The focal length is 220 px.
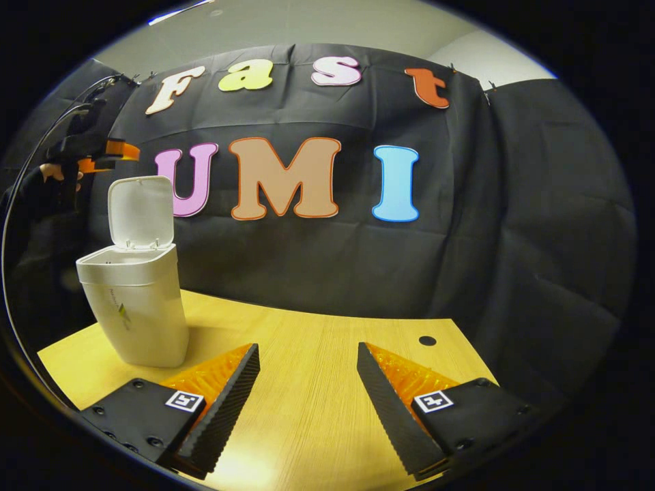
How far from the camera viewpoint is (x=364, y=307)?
2.364 ft

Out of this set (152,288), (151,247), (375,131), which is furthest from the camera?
(375,131)

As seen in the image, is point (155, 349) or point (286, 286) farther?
point (286, 286)

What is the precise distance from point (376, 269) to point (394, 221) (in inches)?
7.03

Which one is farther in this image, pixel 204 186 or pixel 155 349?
pixel 204 186

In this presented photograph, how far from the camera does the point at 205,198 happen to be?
2.271ft

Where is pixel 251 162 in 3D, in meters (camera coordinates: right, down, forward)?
(-0.237, -0.313, 0.658)

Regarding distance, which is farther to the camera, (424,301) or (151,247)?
(424,301)

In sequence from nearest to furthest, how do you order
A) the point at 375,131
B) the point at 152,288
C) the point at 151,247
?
the point at 152,288, the point at 151,247, the point at 375,131

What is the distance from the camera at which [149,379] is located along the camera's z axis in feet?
0.816

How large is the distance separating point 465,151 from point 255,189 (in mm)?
751

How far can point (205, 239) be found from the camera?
711mm

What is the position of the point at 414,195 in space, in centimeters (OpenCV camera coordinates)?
(27.6, -18.4, 66.1)

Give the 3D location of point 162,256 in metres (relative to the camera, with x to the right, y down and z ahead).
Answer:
(-0.275, 0.014, 0.302)

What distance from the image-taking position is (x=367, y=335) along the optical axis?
1.789 feet

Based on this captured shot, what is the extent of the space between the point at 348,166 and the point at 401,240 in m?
0.304

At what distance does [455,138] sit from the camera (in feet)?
2.062

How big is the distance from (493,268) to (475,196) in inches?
12.06

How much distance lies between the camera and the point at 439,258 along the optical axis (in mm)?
685

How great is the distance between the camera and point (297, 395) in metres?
0.306

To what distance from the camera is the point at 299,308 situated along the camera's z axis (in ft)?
2.403

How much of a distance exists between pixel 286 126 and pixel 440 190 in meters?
0.549

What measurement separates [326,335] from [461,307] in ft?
1.765
